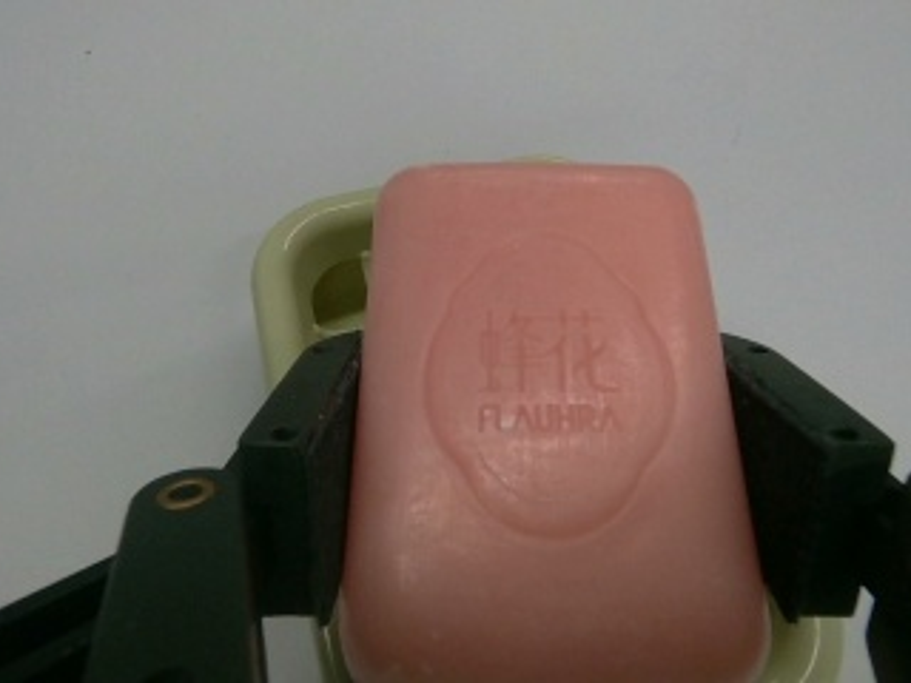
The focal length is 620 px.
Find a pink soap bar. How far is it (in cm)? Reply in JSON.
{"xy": [553, 547], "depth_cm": 6.9}
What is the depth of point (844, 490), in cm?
6.7
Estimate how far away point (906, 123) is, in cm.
20.4
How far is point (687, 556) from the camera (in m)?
0.069
